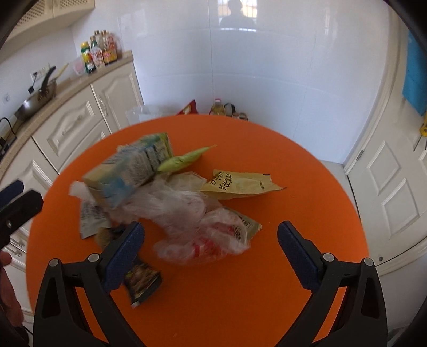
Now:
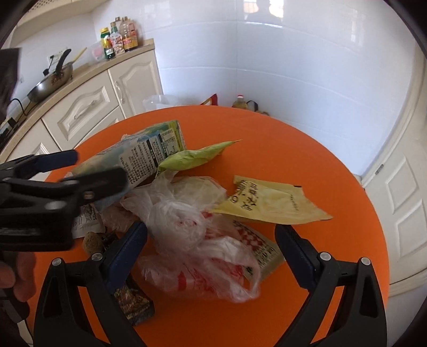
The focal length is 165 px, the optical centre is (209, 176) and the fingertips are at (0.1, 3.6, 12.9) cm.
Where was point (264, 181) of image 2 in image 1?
[239, 172]
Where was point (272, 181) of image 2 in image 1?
[245, 172]
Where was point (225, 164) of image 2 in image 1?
[207, 162]
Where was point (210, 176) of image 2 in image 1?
[194, 171]
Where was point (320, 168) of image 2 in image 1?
[289, 159]
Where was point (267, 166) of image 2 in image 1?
[242, 161]
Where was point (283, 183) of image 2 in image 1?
[255, 172]
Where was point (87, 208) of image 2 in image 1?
[95, 209]
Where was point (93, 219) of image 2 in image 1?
[102, 217]
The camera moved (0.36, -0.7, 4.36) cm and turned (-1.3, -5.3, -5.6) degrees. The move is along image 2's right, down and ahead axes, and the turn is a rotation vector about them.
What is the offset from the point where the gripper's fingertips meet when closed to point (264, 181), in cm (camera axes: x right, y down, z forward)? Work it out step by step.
In image 1: (239, 172)
Lens distortion: small
With the camera's turn undone = (239, 172) rotated by (1.3, 5.3, 5.6) degrees = (256, 172)
Shift in y = 172 - 181 = -9 px, too small to triangulate
Estimated depth ~ 18.1 cm
Right of the camera ~ 6.2 cm
Down from the camera ~ 0.5 cm
Offset = (right, down, depth) - fingertips = (6.2, 0.5, 18.1) - (0.1, 3.6, 12.9) = (6.1, -3.1, 5.2) cm
Would the fingertips close on that exact spot? no
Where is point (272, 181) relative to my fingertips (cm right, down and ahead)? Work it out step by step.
In image 1: (245, 172)
Lens distortion: small
With the camera's turn undone = (245, 172) rotated by (1.3, 5.3, 5.6) degrees = (262, 172)
Shift in x = 262 - 272 = -10 px
Pixels from centre = 262 - 209 = 53 px
Depth = (focal length * move right - pixels from centre * move ahead) / shift = (165 * 0.36 - 53 * 4.36) / (-10) = (59.4 - 231.08) / (-10) = -171.68 / (-10) = 17.2 cm
Right of the camera ~ 6.8 cm
Down from the camera ~ 0.5 cm
Offset = (right, down, depth) - fingertips = (6.8, 0.5, 17.2) - (0.1, 3.6, 12.9) = (6.7, -3.1, 4.3) cm
Would the fingertips close on that exact spot? no
